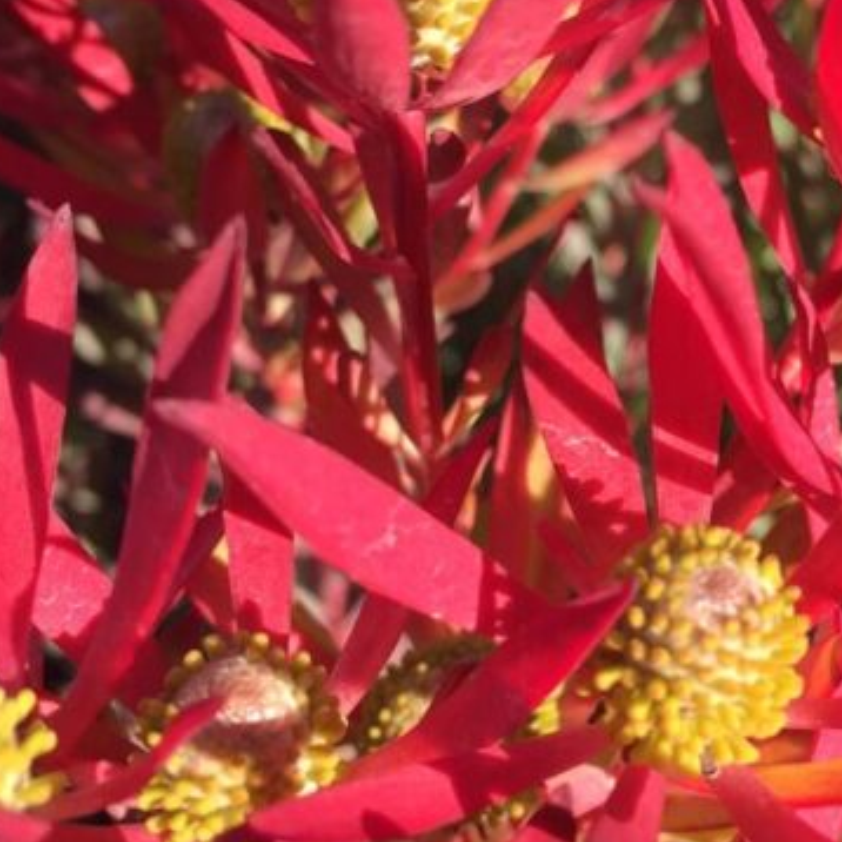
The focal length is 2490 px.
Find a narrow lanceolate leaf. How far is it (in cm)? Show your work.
Position in the image: (161, 476)
Edge pixels: (71, 744), (236, 226)
Size in pixels = sqrt((236 - 71)^2 + (744 - 226)^2) = 544 px
True size ≈ 4.1 cm
Depth = focal length * true size / size in pixels = 2490 * 4.1 / 544 = 18.8 cm
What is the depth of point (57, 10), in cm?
28.0
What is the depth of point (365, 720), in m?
0.23
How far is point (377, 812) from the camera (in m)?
0.19
